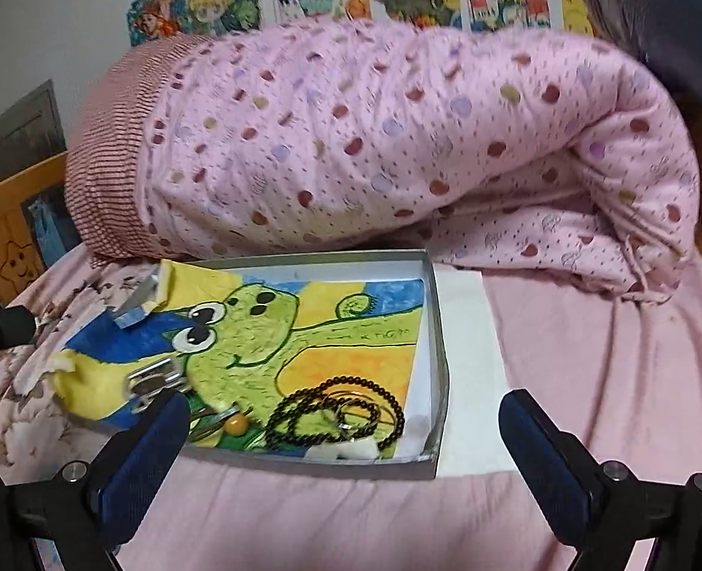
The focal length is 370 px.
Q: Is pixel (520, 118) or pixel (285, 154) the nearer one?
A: pixel (520, 118)
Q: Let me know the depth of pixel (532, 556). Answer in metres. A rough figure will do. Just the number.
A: 0.15
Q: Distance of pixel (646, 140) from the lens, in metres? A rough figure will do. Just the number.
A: 0.25
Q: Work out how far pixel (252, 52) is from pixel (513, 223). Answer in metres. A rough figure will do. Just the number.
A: 0.42
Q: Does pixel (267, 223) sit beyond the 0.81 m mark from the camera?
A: No
